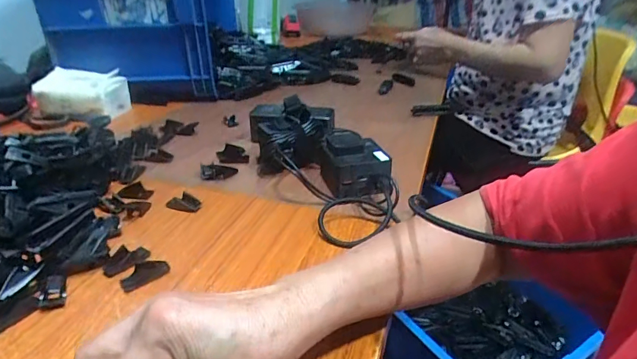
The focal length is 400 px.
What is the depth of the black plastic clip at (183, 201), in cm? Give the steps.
Opposite edges: (168, 201), (201, 206)
Real size ≈ 4.0 cm
Apparent size = √((201 - 168)² + (206 - 201)²) = 33 px
Distance from the camera = focal length × real size / apparent size = 400 × 4.0 / 33 = 48.5 cm
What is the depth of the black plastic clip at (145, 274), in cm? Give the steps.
Opposite edges: (120, 285), (168, 262)
Real size ≈ 4.8 cm
Apparent size = √((168 - 120)² + (285 - 262)²) = 53 px
Distance from the camera = focal length × real size / apparent size = 400 × 4.8 / 53 = 36.2 cm
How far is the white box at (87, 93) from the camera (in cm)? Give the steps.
Opposite edges: (31, 91), (130, 94)
Real size ≈ 18.9 cm
Apparent size = √((130 - 31)² + (94 - 91)²) = 99 px
Distance from the camera = focal length × real size / apparent size = 400 × 18.9 / 99 = 76.4 cm
